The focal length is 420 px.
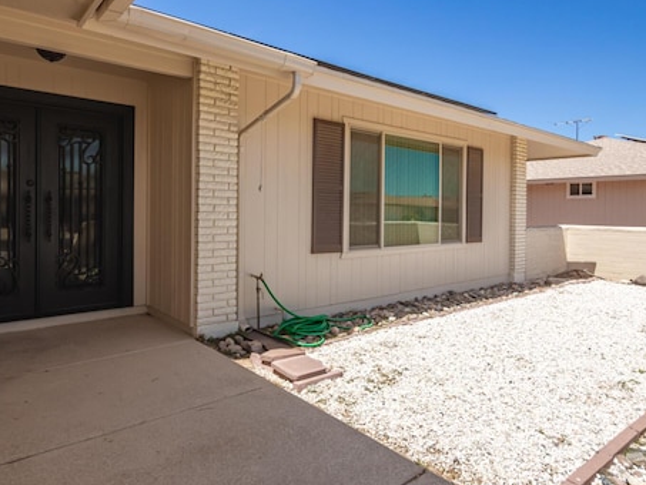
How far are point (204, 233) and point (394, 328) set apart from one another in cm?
223

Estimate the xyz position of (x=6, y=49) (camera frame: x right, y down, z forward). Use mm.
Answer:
(-2642, -1619, 3519)

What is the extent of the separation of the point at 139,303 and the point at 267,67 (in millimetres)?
2761

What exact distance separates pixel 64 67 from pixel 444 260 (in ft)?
17.2

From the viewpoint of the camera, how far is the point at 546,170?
14.4 meters

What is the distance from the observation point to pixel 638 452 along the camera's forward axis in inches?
92.1

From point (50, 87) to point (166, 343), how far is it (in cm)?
254

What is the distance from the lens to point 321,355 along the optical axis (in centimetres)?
374

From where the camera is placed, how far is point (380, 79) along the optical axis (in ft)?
17.2

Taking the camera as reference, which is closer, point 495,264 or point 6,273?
point 6,273

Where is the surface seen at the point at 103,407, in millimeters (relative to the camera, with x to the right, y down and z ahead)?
(-1272, 949, 2544)

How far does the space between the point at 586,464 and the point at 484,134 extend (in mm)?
5645

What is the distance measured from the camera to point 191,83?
12.5 feet

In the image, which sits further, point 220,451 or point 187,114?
point 187,114

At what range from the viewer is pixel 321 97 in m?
4.78

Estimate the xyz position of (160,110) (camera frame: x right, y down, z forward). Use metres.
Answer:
(-1.65, -1.35, 4.29)

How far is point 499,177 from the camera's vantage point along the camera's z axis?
726 centimetres

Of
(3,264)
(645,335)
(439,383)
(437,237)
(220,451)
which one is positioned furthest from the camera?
(437,237)

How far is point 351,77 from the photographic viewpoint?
425 cm

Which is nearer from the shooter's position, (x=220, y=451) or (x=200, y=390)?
(x=220, y=451)

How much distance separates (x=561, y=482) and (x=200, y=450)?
1701 millimetres

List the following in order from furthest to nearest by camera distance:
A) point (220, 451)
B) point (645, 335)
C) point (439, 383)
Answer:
point (645, 335) > point (439, 383) > point (220, 451)

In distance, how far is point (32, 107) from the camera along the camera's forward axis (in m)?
3.83
